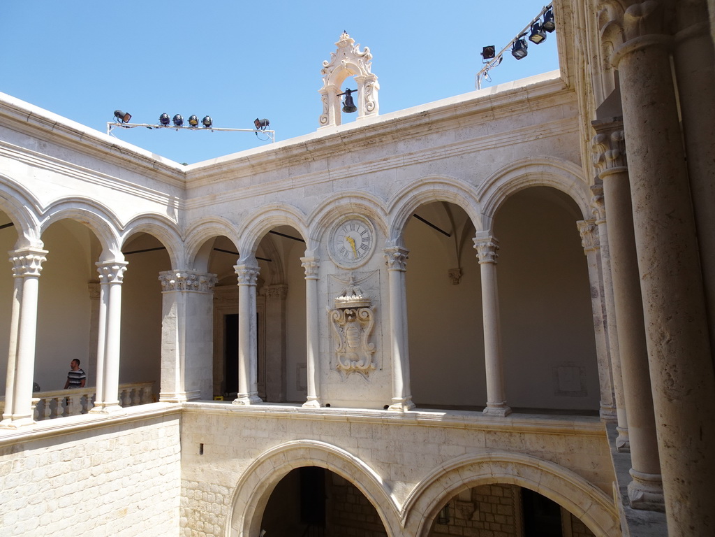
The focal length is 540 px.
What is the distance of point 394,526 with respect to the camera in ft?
25.2

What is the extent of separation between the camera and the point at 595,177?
4.89 metres

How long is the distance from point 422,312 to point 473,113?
5.03 meters

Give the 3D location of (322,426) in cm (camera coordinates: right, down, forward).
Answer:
(-56, 251, 858)

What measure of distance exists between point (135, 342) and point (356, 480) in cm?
801

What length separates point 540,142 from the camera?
24.9 ft

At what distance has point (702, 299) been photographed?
2221 mm

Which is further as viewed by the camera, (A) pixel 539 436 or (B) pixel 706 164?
(A) pixel 539 436

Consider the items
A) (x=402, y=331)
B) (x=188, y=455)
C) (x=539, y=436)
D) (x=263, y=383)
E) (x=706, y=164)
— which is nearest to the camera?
(x=706, y=164)

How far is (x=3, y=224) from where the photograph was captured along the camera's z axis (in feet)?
35.0

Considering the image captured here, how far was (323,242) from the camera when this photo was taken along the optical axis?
9.32 metres

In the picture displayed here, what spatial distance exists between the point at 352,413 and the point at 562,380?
445 centimetres

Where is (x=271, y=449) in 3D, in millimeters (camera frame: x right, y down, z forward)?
(-1417, 2977, 8891)

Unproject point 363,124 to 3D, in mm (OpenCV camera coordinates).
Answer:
(100, -2424, 9141)

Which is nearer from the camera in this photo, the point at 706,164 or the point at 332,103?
the point at 706,164

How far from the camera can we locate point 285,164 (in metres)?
9.66

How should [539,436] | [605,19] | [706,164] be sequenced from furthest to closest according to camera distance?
1. [539,436]
2. [605,19]
3. [706,164]

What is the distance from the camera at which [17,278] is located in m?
8.23

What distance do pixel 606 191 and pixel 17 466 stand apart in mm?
8167

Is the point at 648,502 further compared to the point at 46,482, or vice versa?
the point at 46,482

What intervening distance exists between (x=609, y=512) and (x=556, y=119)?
506 cm

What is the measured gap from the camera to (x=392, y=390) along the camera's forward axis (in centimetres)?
832

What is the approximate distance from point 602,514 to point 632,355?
4.05 metres
